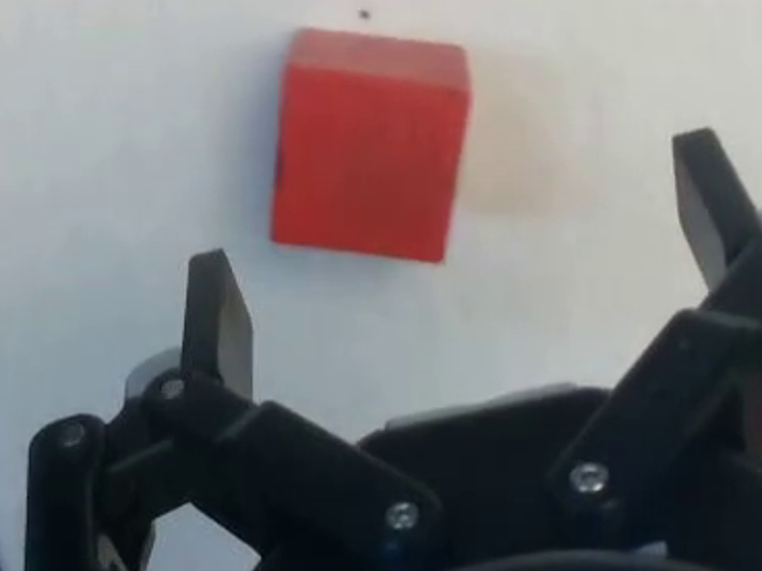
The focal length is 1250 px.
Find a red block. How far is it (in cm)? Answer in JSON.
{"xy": [375, 106], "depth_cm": 32.6}
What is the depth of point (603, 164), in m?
0.376
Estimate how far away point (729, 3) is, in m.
0.352
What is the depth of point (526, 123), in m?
0.373
